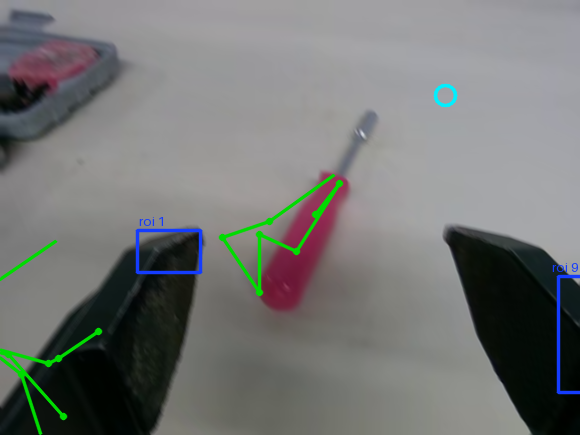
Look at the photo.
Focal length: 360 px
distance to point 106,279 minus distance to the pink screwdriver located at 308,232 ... -4.4 inches
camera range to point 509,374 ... 2.9 inches
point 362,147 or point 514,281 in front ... point 514,281
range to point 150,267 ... 2.7 inches
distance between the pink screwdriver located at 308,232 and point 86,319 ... 5.0 inches
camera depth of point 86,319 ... 2.3 inches
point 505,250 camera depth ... 2.9 inches
